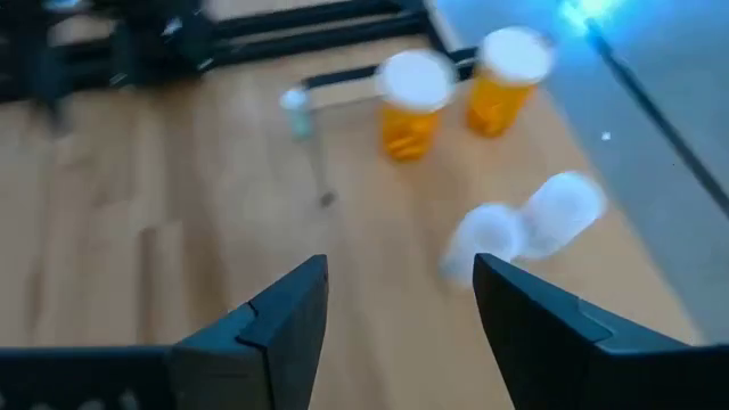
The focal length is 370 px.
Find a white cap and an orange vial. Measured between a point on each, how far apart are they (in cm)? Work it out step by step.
White cap: pixel (416, 74), depth ≈ 22.2 cm
Orange vial: pixel (515, 60), depth ≈ 23.0 cm
Offset across the image ≈ 6.4 cm
Depth offset = 23.0 - 22.2 = 0.8 cm
Straight-line distance = √(offset across the image² + depth offset²) = √(6.4² + 0.8²) = 6.4 cm
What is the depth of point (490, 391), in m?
0.205
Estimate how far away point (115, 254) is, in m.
0.379
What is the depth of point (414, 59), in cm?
22.7
